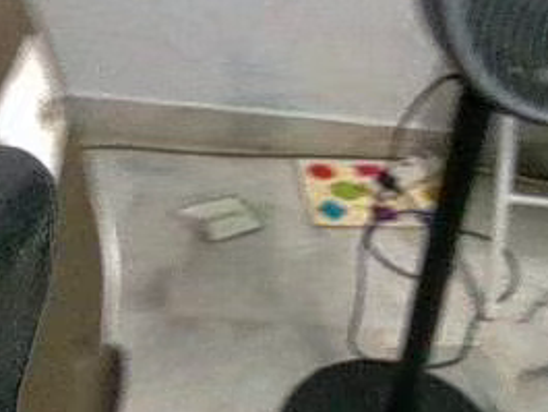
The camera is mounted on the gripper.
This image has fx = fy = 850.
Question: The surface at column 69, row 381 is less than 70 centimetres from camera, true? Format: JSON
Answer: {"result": true}

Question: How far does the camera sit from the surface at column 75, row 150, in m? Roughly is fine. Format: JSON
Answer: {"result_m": 0.45}

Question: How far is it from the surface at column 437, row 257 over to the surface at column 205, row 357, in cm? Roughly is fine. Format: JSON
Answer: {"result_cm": 40}

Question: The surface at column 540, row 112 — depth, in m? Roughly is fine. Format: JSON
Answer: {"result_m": 0.66}

